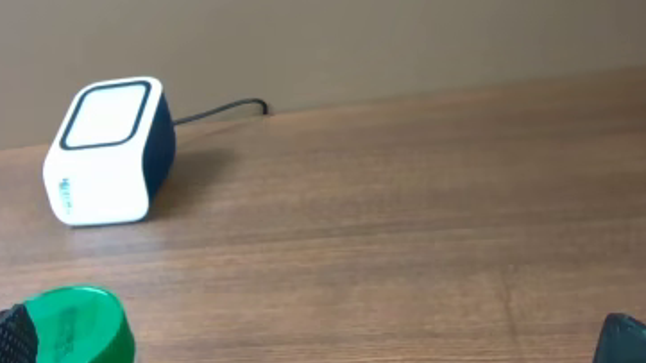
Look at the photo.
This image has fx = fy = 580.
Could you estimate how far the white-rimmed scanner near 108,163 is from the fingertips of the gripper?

16 inches.

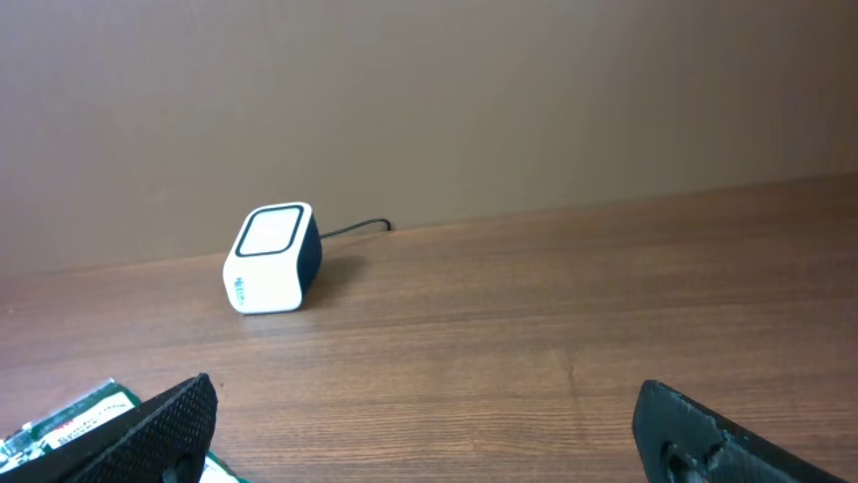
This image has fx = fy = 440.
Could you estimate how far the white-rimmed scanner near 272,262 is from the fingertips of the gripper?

16 inches.

